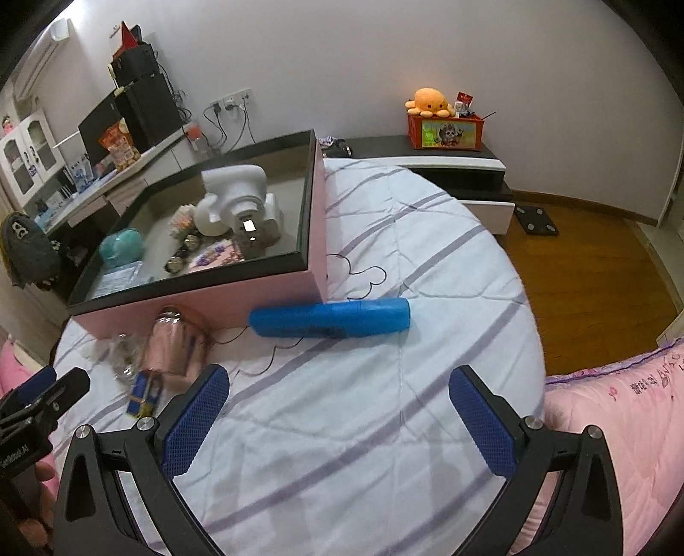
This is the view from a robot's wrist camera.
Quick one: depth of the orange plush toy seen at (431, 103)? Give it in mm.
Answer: roughly 828 millimetres
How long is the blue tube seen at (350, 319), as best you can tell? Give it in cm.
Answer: roughly 10.2 centimetres
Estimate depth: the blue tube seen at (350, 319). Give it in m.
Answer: roughly 0.156 metres
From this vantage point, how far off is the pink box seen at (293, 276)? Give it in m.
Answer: roughly 0.147 metres
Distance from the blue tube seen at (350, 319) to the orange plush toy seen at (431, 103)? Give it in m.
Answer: roughly 1.111 metres
